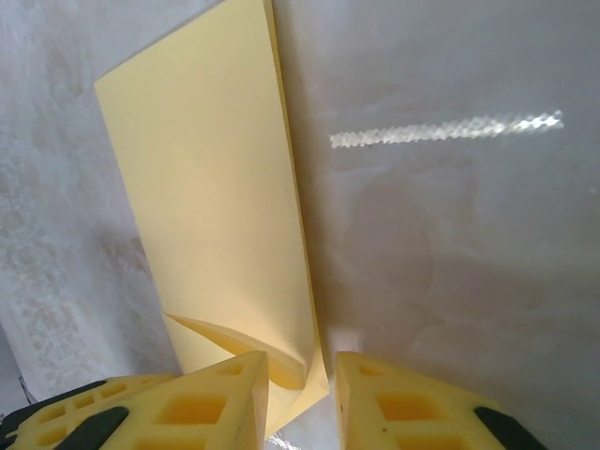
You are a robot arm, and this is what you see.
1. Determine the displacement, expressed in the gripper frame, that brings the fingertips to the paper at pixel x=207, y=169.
Left: 2.8 centimetres, up: 4.0 centimetres and forward: 4.0 centimetres.
